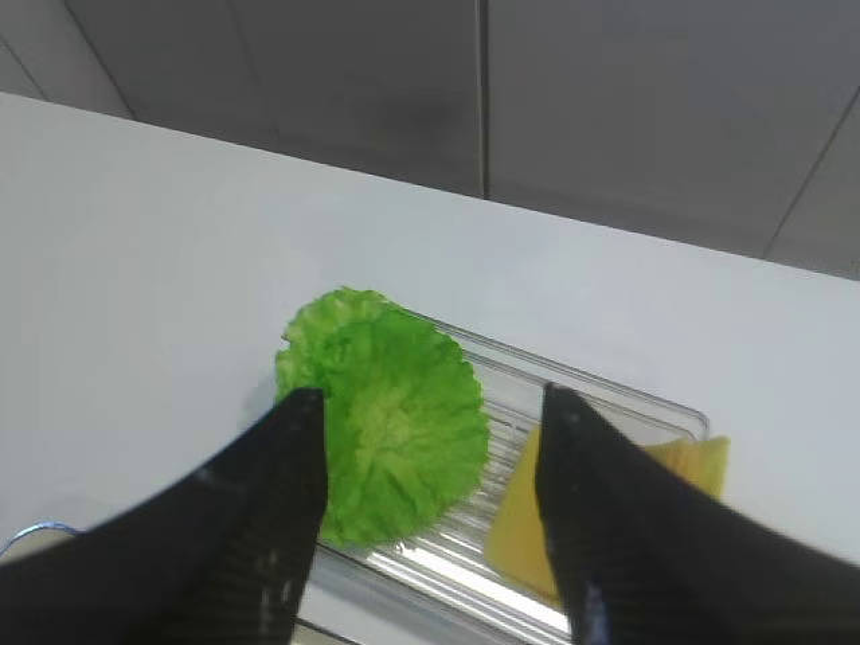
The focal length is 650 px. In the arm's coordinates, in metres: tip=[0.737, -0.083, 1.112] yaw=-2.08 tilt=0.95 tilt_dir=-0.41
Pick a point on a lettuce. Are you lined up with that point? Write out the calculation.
Lettuce: pixel (383, 415)
Where the gripper would land if it went straight down: (498, 619)
Gap right in the picture ≈ -0.054 m
Gap up in the picture ≈ 0.092 m
Picture right, in the arm's axes = (cos(yaw), sin(yaw)) = (cos(-2.08), sin(-2.08)) = (-0.487, -0.873)
Picture up, in the arm's axes = (-sin(yaw), cos(yaw)) = (0.873, -0.487)
Move = gap right × picture right + gap up × picture up = -0.054 × (-0.487, -0.873) + 0.092 × (0.873, -0.487) = (0.107, 0.002) m
Target = tip + move = (0.737, -0.083) + (0.107, 0.002) = (0.844, -0.081) m
Distance to move = √(0.107² + 0.002²) = 0.107 m
Lined up (within 0.02 m)? 0.107 ≥ 0.02, so no
